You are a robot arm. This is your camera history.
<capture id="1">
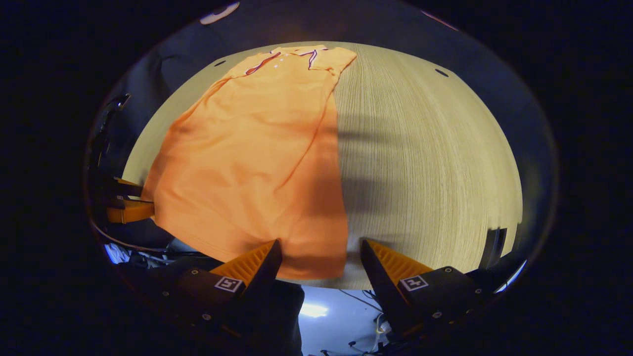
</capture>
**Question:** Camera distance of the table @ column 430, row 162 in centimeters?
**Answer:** 15.2 cm

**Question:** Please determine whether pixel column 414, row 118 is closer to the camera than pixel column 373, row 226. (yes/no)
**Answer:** no

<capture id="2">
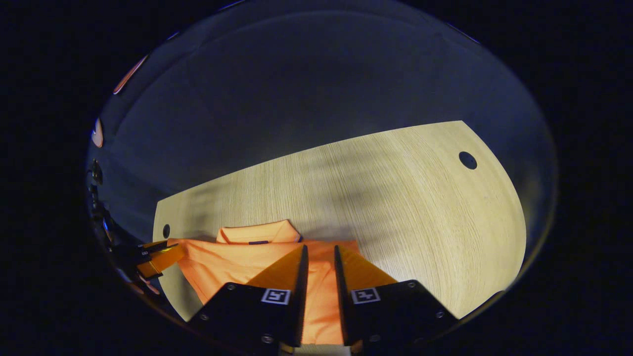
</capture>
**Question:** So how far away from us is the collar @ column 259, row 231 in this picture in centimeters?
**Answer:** 23.3 cm

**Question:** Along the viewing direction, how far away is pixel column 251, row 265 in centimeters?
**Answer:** 20.0 cm

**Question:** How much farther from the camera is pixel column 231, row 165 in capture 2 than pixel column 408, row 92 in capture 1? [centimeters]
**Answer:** 10.6 cm

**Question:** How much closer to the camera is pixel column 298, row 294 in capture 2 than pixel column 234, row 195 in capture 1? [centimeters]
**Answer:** 7.5 cm

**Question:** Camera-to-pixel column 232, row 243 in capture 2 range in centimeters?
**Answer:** 22.9 cm

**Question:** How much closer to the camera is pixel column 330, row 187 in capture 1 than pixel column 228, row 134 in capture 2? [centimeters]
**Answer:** 7.6 cm

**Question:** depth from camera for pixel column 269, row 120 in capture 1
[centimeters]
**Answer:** 17.8 cm

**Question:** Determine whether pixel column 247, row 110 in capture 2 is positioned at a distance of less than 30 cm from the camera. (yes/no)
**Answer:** yes

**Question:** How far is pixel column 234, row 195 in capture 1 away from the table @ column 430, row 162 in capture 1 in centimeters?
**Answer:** 22.3 cm

